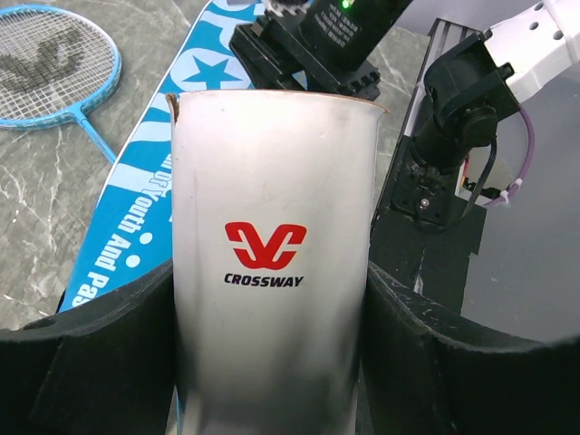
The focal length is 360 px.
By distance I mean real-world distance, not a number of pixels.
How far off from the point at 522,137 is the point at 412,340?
53.3cm

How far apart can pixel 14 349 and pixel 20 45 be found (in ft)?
1.945

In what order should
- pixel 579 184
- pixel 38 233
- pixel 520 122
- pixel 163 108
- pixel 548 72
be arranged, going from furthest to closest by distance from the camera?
1. pixel 520 122
2. pixel 579 184
3. pixel 163 108
4. pixel 38 233
5. pixel 548 72

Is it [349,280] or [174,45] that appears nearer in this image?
[349,280]

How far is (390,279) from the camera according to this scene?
0.378 feet

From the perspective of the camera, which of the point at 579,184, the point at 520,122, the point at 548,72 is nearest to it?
the point at 548,72

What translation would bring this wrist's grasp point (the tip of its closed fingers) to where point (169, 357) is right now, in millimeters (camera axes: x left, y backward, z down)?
(32, 36, 26)

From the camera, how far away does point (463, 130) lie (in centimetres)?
34.6

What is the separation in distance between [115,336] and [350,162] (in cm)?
6.7

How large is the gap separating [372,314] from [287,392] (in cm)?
3.4

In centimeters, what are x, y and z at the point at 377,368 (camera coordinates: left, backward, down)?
(-2.6, -10.4, 4.4)

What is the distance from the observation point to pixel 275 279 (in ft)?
0.289

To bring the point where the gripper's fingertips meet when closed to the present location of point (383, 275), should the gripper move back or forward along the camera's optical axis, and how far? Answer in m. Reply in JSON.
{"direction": "back", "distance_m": 0.030}

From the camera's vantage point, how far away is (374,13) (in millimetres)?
226

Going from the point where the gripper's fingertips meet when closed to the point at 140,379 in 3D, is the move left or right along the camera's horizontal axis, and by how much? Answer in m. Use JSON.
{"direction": "left", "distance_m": 0.033}

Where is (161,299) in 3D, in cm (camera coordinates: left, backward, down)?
(3.8, -10.5, 2.4)

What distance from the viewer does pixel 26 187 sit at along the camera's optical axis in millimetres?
396

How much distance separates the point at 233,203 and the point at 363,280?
1.91 inches

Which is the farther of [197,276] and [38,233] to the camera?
[38,233]

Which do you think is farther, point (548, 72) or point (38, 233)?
point (38, 233)

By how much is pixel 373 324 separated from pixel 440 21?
650mm

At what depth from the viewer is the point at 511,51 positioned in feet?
1.023

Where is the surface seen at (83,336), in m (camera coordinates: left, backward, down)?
(0.039, -0.066, 0.022)

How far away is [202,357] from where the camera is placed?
96 millimetres

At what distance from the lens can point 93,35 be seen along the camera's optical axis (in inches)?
19.37

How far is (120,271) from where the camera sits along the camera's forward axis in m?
0.303

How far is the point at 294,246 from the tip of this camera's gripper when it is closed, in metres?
0.064
